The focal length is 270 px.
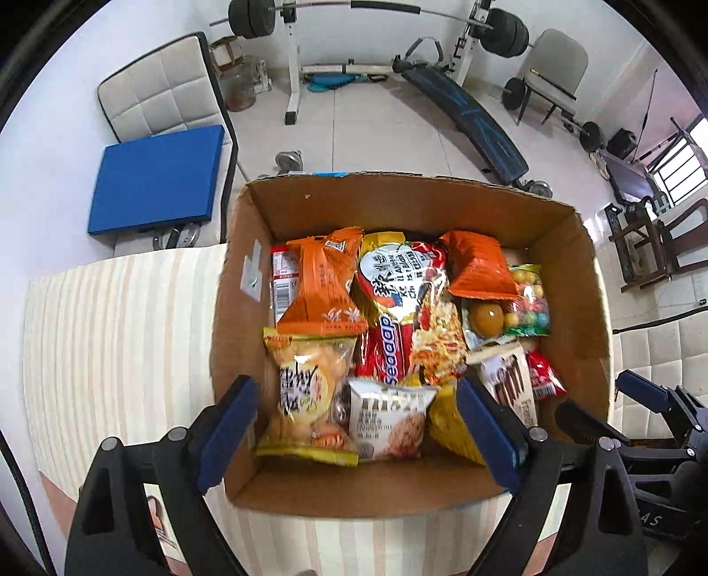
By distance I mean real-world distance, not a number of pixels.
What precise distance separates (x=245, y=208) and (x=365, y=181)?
100mm

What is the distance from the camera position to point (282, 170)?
103.8 cm

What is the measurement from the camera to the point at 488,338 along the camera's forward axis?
0.859ft

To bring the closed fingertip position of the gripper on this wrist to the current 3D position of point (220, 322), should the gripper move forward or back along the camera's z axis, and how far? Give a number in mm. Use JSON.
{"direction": "forward", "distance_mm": 34}

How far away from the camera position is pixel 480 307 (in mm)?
261

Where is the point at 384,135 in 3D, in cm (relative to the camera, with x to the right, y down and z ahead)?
(17.9, -81.4, 116.0)

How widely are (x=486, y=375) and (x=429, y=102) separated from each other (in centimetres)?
164.7

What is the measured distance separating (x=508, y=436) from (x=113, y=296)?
44.9cm

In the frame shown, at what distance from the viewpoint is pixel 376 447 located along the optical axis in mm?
218

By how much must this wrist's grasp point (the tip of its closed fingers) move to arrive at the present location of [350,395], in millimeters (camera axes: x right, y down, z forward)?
(2, 47, 96)

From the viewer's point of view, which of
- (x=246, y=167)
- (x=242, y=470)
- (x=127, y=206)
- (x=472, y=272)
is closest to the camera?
(x=242, y=470)

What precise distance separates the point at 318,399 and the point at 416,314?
4.55 inches

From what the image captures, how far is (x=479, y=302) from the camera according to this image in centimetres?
26.4

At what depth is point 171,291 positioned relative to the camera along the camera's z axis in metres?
0.29

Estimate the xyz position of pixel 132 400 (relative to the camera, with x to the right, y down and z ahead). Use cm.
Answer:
(-28.3, 13.0, 25.6)

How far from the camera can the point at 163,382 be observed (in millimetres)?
266

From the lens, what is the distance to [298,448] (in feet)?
0.65

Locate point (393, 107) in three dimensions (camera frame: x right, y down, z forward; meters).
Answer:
(0.250, -1.076, 1.221)

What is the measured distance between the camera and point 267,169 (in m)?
1.08

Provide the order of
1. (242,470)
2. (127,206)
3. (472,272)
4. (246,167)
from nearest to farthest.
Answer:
(242,470)
(472,272)
(127,206)
(246,167)

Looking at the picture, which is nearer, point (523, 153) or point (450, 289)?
point (450, 289)

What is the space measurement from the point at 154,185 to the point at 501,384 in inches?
30.70

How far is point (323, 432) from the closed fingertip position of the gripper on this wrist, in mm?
103

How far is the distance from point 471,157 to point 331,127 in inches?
28.61

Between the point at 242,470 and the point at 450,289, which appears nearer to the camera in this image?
the point at 242,470

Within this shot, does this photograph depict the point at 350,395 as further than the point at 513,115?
No

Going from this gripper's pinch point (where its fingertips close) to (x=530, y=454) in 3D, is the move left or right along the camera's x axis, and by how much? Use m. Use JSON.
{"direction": "right", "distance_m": 0.058}
